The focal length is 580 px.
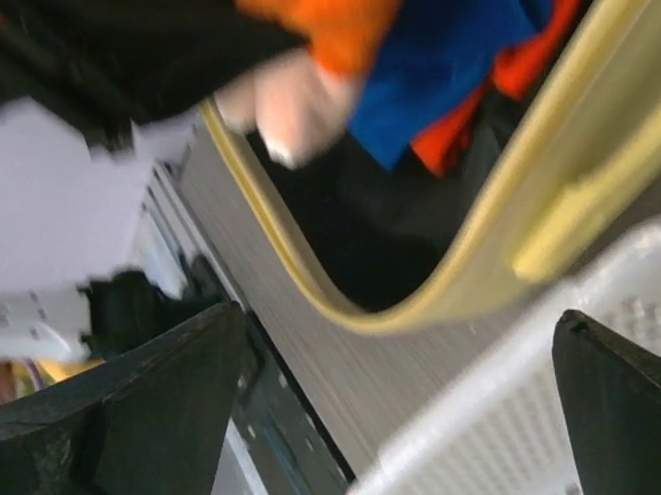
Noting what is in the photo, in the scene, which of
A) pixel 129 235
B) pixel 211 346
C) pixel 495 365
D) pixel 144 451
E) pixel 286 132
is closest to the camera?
pixel 144 451

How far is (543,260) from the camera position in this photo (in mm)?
245

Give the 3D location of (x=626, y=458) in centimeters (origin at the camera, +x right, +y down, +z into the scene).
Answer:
(5.1, 3.7, 9.4)

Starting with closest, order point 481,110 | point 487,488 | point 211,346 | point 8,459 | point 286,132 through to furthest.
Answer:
point 8,459 → point 211,346 → point 286,132 → point 487,488 → point 481,110

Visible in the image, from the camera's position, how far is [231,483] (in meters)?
0.628

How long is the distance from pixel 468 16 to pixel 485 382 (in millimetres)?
183

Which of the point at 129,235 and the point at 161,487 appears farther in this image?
the point at 129,235

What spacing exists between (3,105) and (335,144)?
0.238m

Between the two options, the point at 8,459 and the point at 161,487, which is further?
the point at 161,487

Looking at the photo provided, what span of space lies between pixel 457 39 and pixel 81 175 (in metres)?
0.671

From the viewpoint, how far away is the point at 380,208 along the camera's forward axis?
15.72 inches

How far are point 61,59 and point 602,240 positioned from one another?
267 mm

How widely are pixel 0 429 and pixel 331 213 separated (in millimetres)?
329

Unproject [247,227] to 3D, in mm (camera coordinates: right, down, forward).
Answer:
(-86, -22, 645)

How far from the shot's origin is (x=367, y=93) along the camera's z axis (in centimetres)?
37.4

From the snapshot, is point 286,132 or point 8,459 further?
point 286,132

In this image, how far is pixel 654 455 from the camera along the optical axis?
8.3cm

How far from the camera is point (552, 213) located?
23.7 centimetres

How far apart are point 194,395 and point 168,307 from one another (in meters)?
0.523

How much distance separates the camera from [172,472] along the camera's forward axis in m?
0.108

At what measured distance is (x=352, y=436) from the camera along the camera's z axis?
1.558 ft

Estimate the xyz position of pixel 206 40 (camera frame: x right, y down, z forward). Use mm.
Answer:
(-50, -85, 246)

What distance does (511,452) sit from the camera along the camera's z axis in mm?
280
